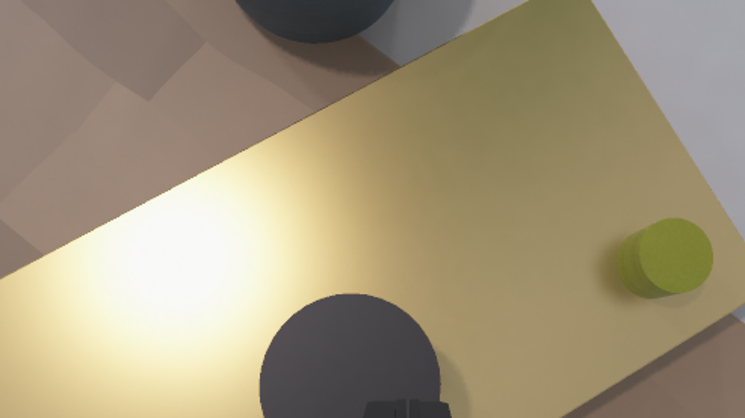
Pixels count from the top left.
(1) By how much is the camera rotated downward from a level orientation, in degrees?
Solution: 80
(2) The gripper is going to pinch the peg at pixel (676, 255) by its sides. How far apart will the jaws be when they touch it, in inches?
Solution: 0.8
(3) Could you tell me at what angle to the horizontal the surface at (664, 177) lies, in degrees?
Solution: 0
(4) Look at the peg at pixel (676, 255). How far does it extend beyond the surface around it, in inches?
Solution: 0.9
